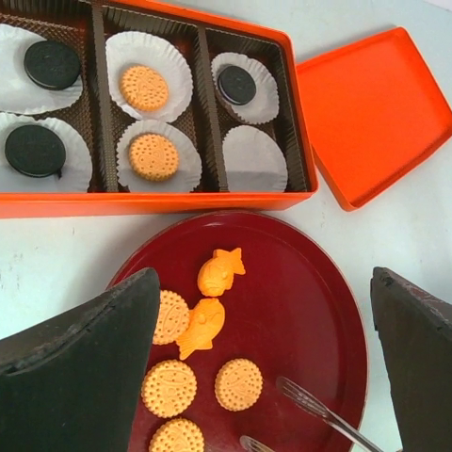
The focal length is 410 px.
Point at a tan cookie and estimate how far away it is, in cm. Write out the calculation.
Position in the image: (238, 383)
Edges: (239, 359), (239, 411)
Span in the image = 411 - 359 = 52 px
True span: about 4.8 cm
Depth = focal length * true span / span in the image = 410 * 4.8 / 52 = 37.8 cm
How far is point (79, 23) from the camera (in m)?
0.39
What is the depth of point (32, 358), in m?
0.07
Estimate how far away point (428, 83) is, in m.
0.69
